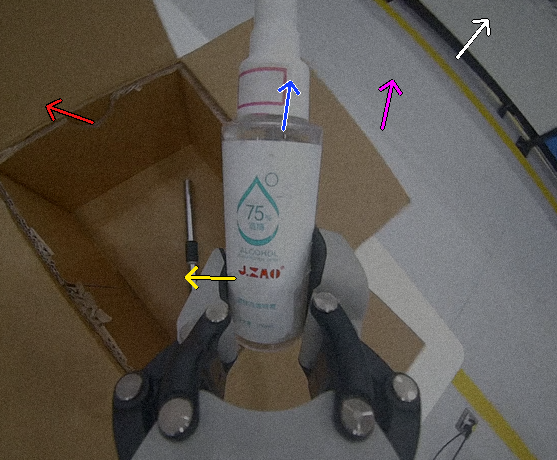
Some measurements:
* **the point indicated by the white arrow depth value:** 56.1 inches.
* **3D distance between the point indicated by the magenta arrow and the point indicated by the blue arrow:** 73.6 inches.
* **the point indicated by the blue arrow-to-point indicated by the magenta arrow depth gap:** 58.0 inches.
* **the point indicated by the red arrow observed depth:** 9.2 inches.
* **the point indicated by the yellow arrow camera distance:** 14.8 inches.
